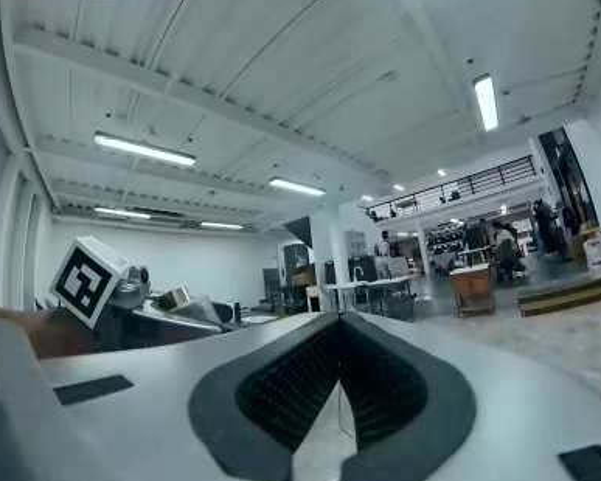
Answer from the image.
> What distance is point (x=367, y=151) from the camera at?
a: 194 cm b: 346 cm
b
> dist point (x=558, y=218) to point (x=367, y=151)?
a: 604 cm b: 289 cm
a
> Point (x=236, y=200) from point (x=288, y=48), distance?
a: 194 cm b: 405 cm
b
